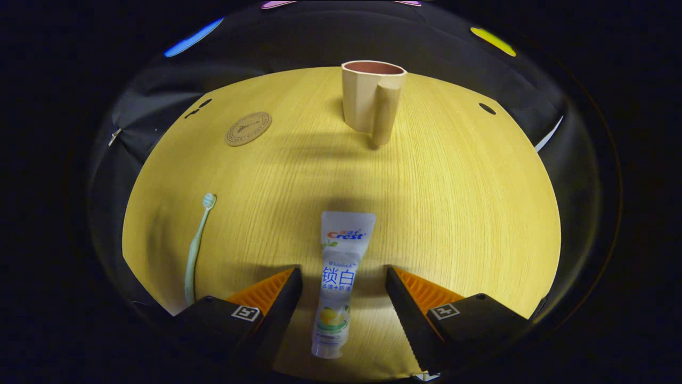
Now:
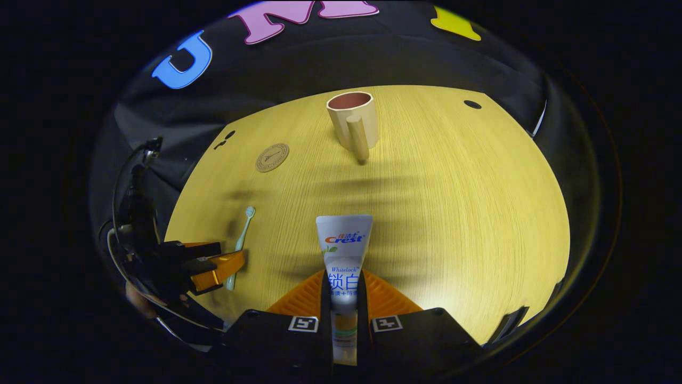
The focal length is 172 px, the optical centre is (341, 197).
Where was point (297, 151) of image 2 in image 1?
[282, 123]
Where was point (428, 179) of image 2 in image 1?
[454, 181]
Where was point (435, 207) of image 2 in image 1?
[462, 217]
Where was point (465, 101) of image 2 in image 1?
[481, 104]
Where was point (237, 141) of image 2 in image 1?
[212, 110]
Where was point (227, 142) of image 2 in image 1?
[200, 111]
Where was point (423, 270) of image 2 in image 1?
hidden
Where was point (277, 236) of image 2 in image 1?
[244, 240]
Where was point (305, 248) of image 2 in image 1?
[285, 264]
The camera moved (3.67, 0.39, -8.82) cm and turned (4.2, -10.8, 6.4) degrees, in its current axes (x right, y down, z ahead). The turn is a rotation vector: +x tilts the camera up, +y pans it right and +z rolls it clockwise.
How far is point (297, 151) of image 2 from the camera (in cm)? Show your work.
Match in image 1: (282, 123)
Lens distortion: too large to triangulate
Depth ≈ 35.7 cm
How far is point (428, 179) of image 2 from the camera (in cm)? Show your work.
Match in image 1: (454, 181)
Lens distortion: too large to triangulate
Depth ≈ 24.2 cm
